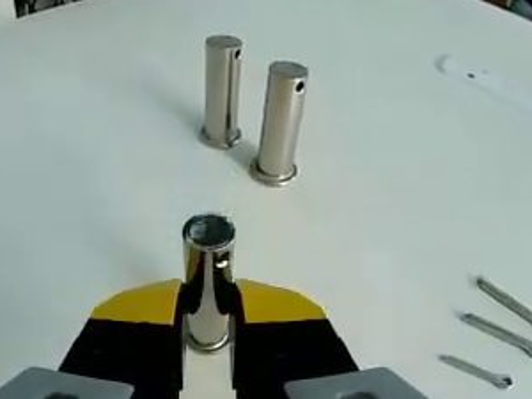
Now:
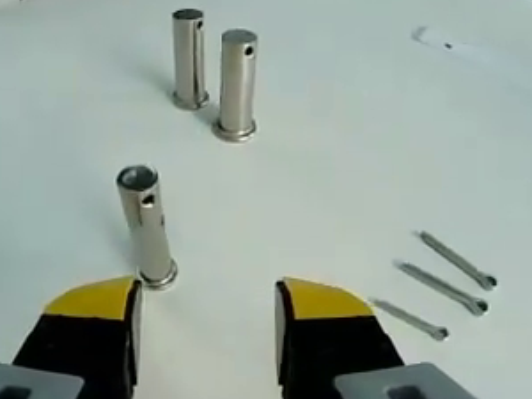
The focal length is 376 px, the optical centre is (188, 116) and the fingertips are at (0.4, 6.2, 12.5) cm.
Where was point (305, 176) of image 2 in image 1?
[355, 223]
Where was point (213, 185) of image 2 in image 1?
[259, 232]
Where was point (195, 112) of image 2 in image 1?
[227, 151]
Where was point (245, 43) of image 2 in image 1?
[296, 78]
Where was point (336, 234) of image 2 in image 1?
[394, 287]
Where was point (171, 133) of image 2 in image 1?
[202, 174]
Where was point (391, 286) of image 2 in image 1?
[453, 337]
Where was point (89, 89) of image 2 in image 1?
[104, 119]
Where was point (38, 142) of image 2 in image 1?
[48, 178]
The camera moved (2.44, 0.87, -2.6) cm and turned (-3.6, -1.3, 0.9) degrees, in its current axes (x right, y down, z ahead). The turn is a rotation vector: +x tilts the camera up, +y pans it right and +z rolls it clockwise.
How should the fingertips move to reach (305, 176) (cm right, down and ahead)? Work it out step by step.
In image 1: (355, 223)
Lens distortion: too large to triangulate
Depth ~ 19.9 cm
Right of the camera ~ 6.5 cm
Down from the camera ~ 3.3 cm
From the fingertips = (right, down, depth) - fingertips = (6.5, 3.3, 19.9) - (0.4, 6.2, 12.5) = (6.1, -2.9, 7.4) cm
Would the fingertips close on that exact spot? no
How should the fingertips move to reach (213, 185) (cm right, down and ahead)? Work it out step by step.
In image 1: (259, 232)
Lens distortion: small
Corrected for the turn = (259, 232) rotated by (3.6, 1.3, -0.9) degrees = (268, 206)
Shift in x = 268 - 213 = 55 px
Pixels from centre = 268 - 188 = 80 px
Depth = (focal length * move right - pixels from centre * move ahead) / shift = (376 * 2.44 - 80 * (-2.6)) / 55 = (917.44 - (-208)) / 55 = 1125.44 / 55 = 20.5 cm
Right of the camera = (x - centre x) * depth / focal length = (213 - 188) * 20.5 / 376 = 1.4 cm
Down from the camera = (y - centre y) * depth / focal length = (185 - 116) * 20.5 / 376 = 3.8 cm
From the fingertips = (right, down, depth) - fingertips = (1.4, 3.8, 20.5) - (0.4, 6.2, 12.5) = (1.0, -2.4, 8.0) cm
Would the fingertips close on that exact spot? no
